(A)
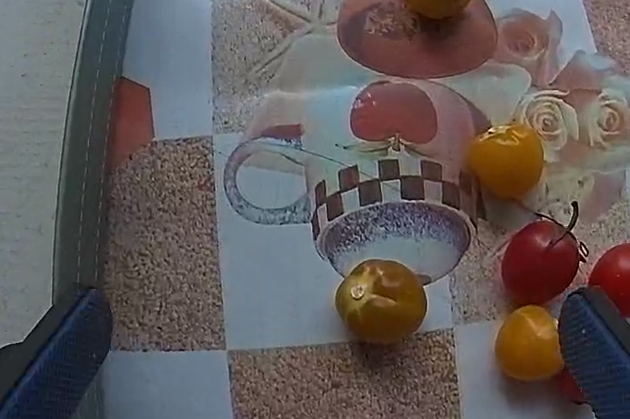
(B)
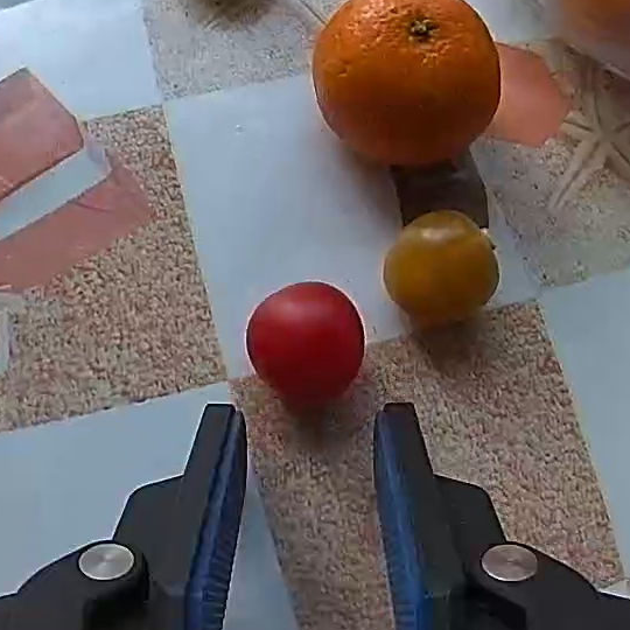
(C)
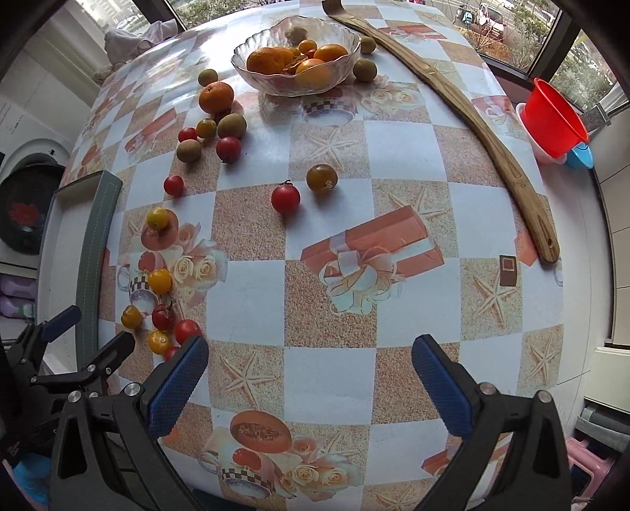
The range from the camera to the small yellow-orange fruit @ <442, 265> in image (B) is 13.0 cm.
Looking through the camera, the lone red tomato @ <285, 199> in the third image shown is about 16.7 cm away.
